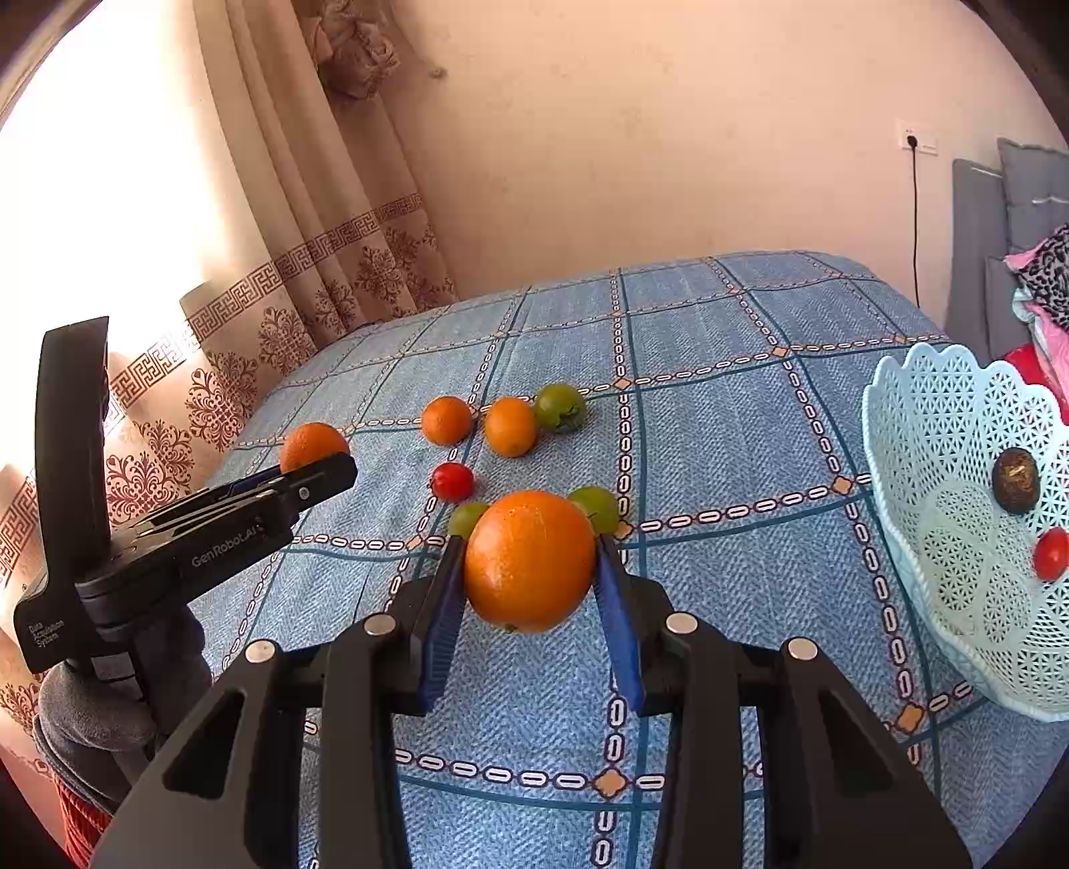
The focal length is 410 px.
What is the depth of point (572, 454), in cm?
26.3
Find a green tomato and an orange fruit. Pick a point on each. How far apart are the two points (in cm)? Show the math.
Green tomato: pixel (560, 406), depth ≈ 26.5 cm
Orange fruit: pixel (510, 426), depth ≈ 26.5 cm
Gap across the image ≈ 3.5 cm
Depth gap = 26.5 − 26.5 = 0.0 cm
Straight-line distance = √(gap across the image² + depth gap²) = √(3.5² + 0.0²) = 3.5 cm
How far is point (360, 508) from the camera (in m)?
0.280
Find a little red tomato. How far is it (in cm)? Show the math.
Pixel: (453, 482)
Edges: (432, 493), (472, 473)
Size in pixels = √((472 − 432)² + (493 − 473)²) = 45 px
True size ≈ 2.8 cm
Distance from the camera = focal length × true size / size in pixels = 410 × 2.8 / 45 = 25.5 cm
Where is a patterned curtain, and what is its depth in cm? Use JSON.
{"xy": [321, 281], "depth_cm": 65.1}
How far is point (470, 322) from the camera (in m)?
0.483
